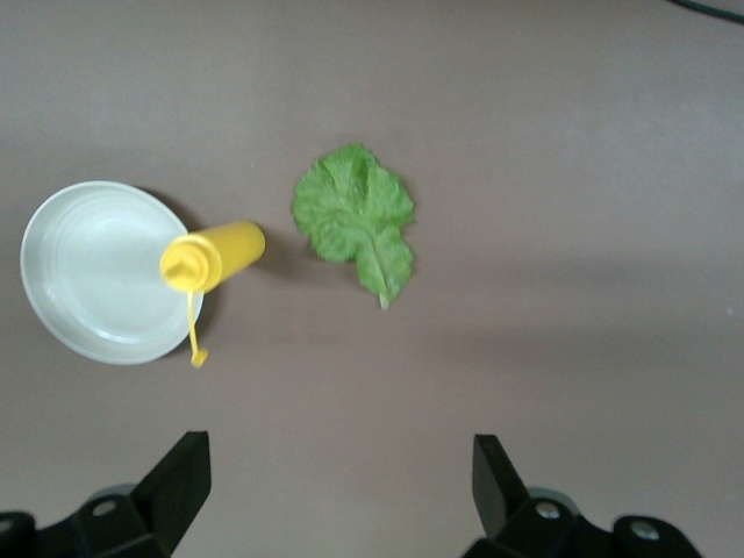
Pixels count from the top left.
Query: I'm wondering whether the lettuce leaf at pixel x=352, y=206 is less wide than 20 centimetres.
Result: Yes.
Query: Depth to the lettuce leaf at pixel x=352, y=206, please. Roughly is fine. Say it as you would aloud.
Result: Forty-seven centimetres.
